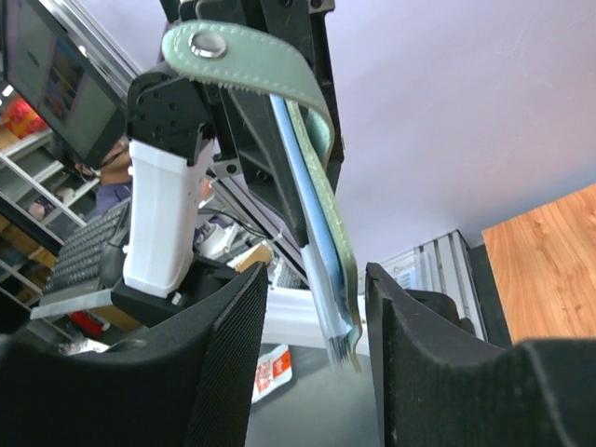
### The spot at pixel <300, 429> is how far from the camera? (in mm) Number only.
614

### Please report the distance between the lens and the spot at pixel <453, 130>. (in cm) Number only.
61.5

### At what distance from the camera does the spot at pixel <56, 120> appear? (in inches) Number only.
28.5

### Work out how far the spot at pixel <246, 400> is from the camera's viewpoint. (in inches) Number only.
4.9

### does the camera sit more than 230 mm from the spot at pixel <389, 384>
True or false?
False

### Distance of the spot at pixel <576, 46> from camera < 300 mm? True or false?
False

